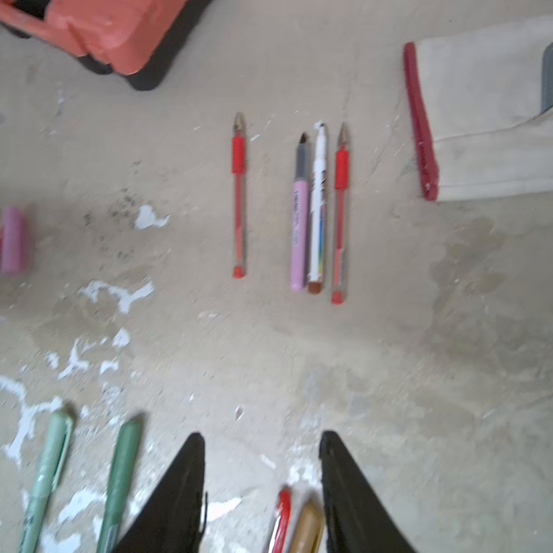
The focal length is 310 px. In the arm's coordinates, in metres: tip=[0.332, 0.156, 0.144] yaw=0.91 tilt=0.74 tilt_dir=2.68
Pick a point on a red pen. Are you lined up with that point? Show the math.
Red pen: at (282, 512)
Where the gripper would land if lowered vertically: (289, 398)
Error right in the picture ≈ -0.005 m
Error up in the picture ≈ -0.065 m
Picture right, in the arm's axes = (cos(yaw), sin(yaw)) = (cos(0.91), sin(0.91)) = (0.614, 0.790)
Picture up, in the arm's axes = (-sin(yaw), cos(yaw)) = (-0.790, 0.614)
Move = error right × picture right + error up × picture up = -0.005 × (0.614, 0.790) + (-0.065) × (-0.790, 0.614) = (0.048, -0.044) m
Target = tip + move = (0.332, 0.156) + (0.048, -0.044) = (0.380, 0.112) m
Distance to move = √(0.048² + (-0.044)²) = 0.065 m
Lined up (within 0.02 m)? 0.065 ≥ 0.02, so no
